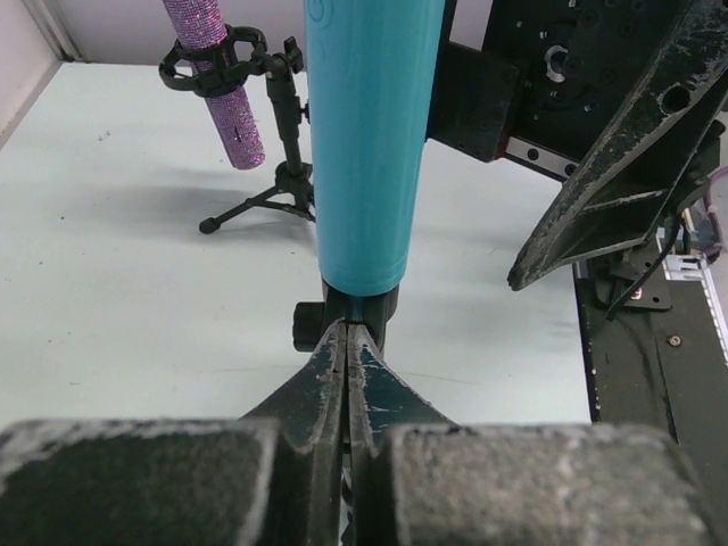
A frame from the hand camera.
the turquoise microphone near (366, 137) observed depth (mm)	125
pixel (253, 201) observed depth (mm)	513
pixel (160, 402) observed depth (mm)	436
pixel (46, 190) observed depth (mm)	577
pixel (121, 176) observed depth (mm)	586
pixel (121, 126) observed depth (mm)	635
